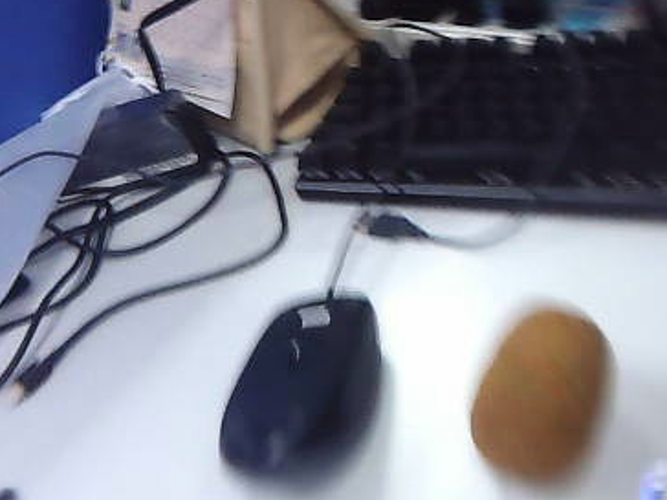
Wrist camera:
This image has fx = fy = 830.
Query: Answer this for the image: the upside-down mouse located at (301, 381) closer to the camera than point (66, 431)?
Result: yes
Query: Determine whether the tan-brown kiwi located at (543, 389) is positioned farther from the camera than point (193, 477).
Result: no
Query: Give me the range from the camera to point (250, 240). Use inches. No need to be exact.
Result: 20 inches
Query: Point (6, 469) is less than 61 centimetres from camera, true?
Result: yes
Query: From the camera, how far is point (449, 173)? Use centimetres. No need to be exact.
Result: 47 centimetres
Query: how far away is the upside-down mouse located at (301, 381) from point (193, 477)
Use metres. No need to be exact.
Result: 0.07 metres
